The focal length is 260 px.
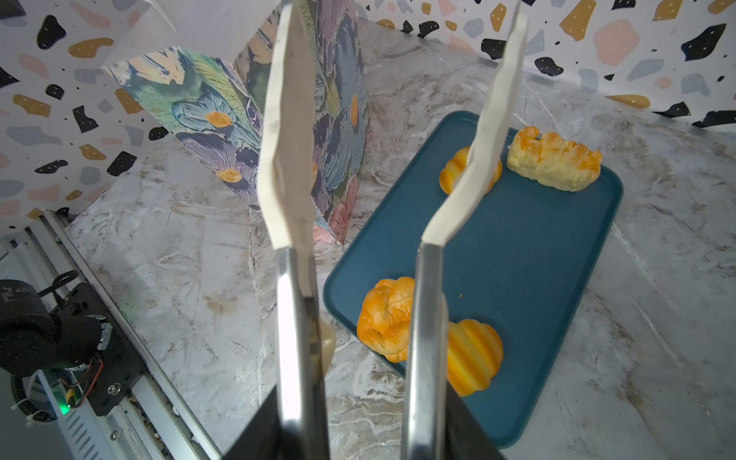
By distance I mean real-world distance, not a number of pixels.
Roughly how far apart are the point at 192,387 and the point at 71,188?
19.36 inches

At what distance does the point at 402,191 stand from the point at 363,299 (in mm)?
166

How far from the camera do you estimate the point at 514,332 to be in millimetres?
309

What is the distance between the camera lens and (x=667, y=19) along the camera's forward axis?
0.34 meters

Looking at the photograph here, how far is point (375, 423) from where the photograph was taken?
299mm

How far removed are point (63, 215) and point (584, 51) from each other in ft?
3.34

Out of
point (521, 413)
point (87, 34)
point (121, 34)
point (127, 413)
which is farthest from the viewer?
point (121, 34)

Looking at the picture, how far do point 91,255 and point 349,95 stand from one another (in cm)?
52.1

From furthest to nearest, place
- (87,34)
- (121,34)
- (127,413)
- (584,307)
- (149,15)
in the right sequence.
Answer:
1. (121,34)
2. (87,34)
3. (127,413)
4. (584,307)
5. (149,15)

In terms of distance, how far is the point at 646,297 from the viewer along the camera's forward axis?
1.012ft

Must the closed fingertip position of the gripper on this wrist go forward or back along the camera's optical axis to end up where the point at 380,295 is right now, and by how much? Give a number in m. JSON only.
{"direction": "forward", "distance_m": 0.204}

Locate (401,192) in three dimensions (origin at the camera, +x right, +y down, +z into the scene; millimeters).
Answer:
(61, -53, 404)

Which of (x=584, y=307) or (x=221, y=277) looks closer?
(x=584, y=307)

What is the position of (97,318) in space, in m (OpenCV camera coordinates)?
(-0.394, 0.124, 0.382)

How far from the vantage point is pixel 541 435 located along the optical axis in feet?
0.90

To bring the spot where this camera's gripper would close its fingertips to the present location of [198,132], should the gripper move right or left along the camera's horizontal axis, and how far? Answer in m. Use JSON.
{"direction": "left", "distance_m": 0.145}

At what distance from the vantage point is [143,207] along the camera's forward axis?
1.565 ft

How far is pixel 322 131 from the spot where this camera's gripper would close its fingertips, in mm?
215

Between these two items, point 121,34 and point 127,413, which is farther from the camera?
point 121,34

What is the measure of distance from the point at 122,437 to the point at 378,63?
2.273ft

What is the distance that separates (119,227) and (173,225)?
0.11 meters

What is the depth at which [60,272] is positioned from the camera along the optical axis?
44.5 centimetres

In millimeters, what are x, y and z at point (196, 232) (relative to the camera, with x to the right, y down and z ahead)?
(-283, 6, 438)

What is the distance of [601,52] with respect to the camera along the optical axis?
0.41 m

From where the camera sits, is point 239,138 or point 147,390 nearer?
point 239,138

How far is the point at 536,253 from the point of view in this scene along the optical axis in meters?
0.34

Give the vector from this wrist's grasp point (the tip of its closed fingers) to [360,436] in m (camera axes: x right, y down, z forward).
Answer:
(-0.004, 0.172, 0.200)
